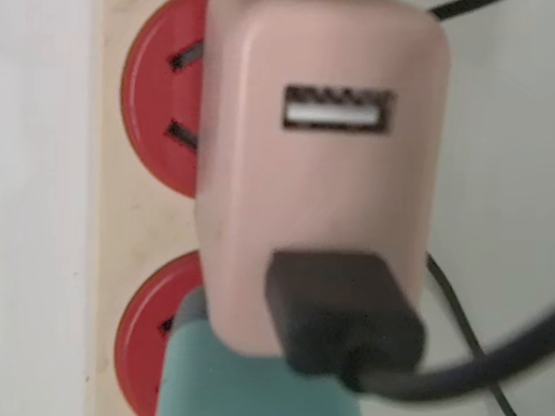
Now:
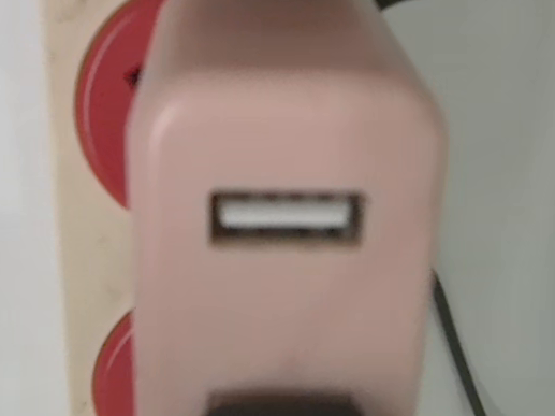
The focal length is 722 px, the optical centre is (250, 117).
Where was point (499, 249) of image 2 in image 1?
[534, 262]
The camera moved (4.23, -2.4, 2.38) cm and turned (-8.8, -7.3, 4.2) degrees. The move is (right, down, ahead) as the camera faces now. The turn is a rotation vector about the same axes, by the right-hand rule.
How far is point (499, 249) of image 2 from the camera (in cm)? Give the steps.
Same point in image 1: (534, 262)
Lens distortion: small, but non-square pixels can throw off triangulation
Depth by eye ~ 14.3 cm
